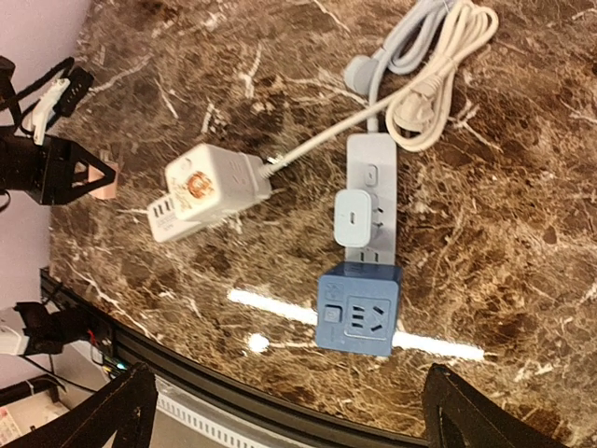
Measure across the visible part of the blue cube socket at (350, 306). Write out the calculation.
Real span: about 5.8 cm
Edges: (317, 303), (397, 311)
Span in pixels = sqrt((397 - 317)^2 + (311 - 303)^2) = 80 px
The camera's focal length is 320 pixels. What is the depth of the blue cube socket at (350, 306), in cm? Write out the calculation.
Distance = focal length * real span / span in pixels = 320 * 5.8 / 80 = 23.2 cm
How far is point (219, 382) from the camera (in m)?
0.380
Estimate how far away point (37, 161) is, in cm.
24.3
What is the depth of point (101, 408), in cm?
6.2
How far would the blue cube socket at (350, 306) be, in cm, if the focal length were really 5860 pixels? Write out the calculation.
Distance = focal length * real span / span in pixels = 5860 * 5.8 / 80 = 424.9 cm
